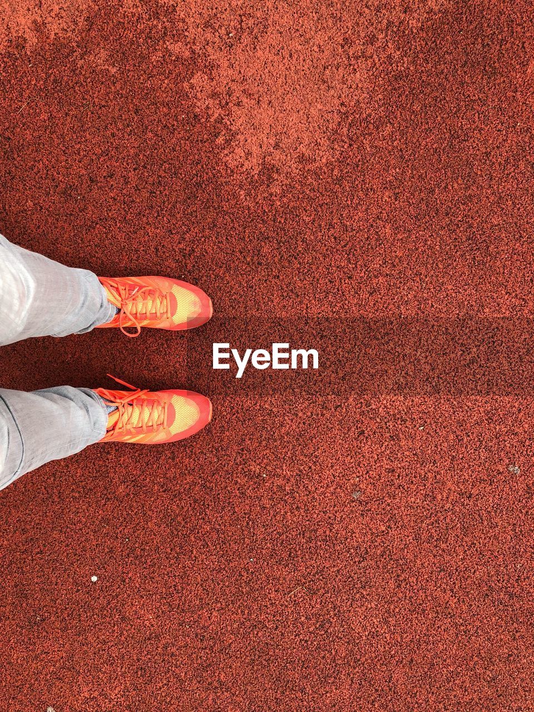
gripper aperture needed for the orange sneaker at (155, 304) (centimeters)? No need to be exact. 10 cm
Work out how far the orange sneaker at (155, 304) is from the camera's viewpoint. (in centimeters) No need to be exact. 107 cm
